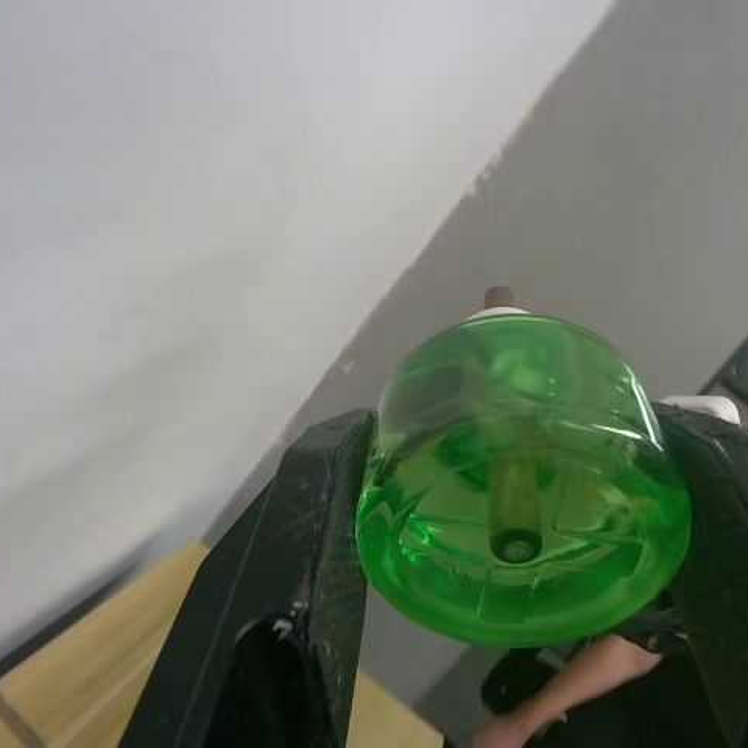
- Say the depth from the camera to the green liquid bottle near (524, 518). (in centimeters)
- 8.3 centimeters
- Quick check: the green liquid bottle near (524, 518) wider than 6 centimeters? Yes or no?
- no
